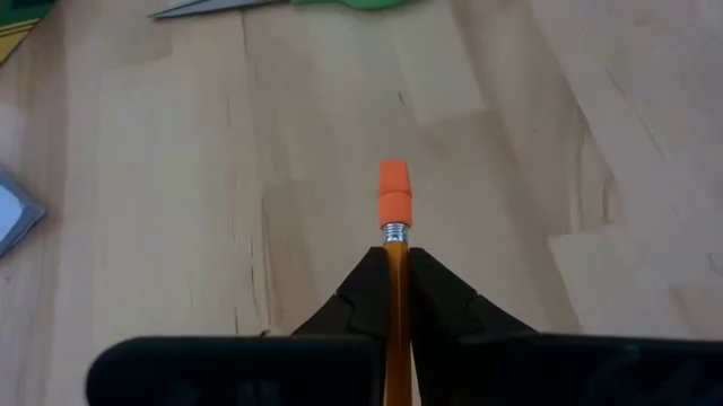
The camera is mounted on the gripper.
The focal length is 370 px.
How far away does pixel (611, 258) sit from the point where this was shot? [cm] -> About 18 cm from the camera.
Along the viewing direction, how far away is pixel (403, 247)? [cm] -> It's about 11 cm away.
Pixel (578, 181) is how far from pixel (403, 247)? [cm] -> I get 14 cm.
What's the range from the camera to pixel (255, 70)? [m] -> Roughly 0.22 m from the viewpoint.
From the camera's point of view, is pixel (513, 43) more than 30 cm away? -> No.
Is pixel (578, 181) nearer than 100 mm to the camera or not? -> No.
